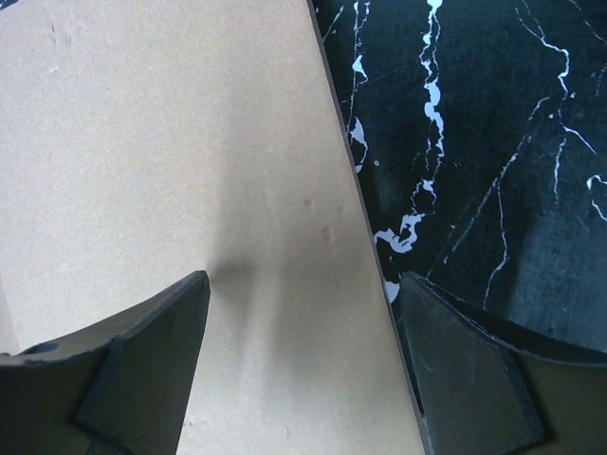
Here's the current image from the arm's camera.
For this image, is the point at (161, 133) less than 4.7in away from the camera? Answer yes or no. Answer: No
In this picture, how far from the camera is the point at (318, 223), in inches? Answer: 6.4in
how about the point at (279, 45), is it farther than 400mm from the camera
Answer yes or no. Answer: No
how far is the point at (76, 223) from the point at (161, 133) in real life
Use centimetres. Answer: 6.9cm
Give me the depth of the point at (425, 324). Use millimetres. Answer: 117mm
